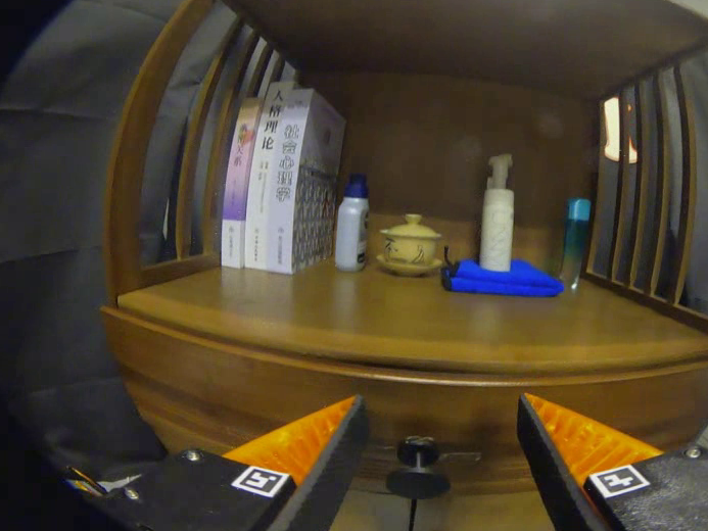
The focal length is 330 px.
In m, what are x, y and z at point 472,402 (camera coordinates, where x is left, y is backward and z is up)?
(-0.063, -0.167, -0.091)

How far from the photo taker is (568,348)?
19.3 centimetres

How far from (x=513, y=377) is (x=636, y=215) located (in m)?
0.328

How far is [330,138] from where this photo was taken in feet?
1.467

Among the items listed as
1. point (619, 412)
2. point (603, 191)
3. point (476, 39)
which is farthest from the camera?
point (603, 191)

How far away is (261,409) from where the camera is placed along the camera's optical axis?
0.198 metres

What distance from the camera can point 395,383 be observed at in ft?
0.575

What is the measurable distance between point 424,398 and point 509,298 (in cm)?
20.7

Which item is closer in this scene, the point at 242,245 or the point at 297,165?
the point at 297,165

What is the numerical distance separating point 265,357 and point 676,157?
46.2cm

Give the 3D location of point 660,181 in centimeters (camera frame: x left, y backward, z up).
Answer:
(-34.2, -25.1, 11.5)

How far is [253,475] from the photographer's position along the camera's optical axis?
7.5 cm

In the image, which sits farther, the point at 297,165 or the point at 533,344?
the point at 297,165

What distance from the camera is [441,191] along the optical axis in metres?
0.505

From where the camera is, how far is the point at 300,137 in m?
0.358

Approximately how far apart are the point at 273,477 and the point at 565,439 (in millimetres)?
100

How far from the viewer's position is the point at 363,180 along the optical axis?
1.364 ft

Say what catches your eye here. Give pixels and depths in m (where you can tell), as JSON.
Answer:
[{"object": "white bottle", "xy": [352, 226], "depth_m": 0.413}, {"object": "lidded yellow cup", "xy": [410, 246], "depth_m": 0.406}, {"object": "dark round knob", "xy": [418, 472]}, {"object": "drawer", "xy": [433, 408], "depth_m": 0.173}, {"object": "pump bottle", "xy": [496, 221], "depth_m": 0.414}, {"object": "folded blue cloth", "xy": [503, 278], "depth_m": 0.352}]
